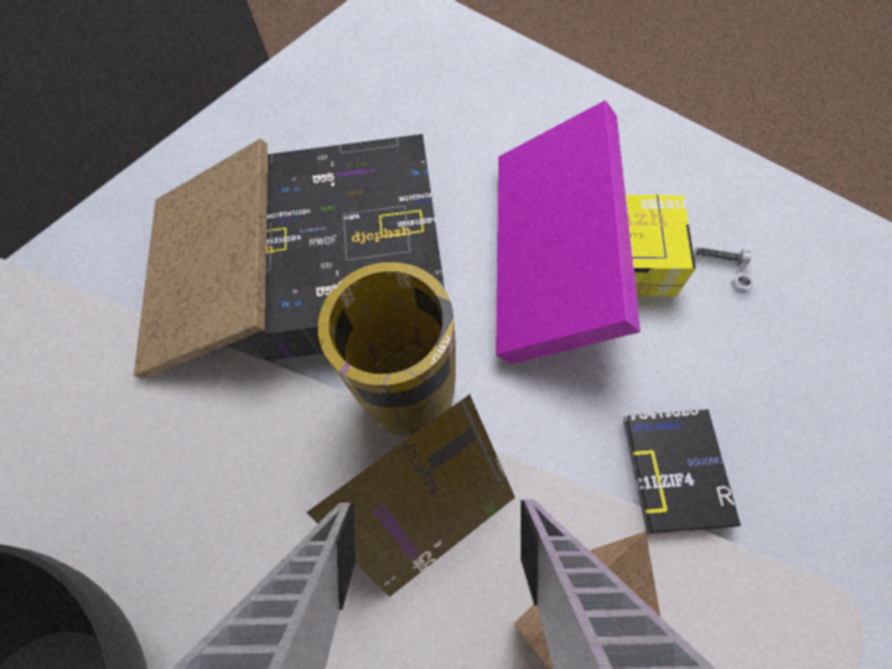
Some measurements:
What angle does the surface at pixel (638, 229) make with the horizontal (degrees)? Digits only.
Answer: 0
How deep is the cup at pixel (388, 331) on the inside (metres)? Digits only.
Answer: 0.076
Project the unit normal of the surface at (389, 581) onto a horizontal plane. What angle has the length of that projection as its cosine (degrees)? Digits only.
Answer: 26
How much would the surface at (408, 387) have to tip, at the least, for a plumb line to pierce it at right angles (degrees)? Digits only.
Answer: 90
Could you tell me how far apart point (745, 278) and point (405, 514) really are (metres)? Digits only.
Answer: 0.225
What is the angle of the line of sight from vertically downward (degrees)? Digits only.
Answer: 25
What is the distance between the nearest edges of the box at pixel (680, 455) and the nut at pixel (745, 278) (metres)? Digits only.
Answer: 0.077
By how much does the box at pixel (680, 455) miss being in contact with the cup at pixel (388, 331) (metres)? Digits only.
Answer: 0.085
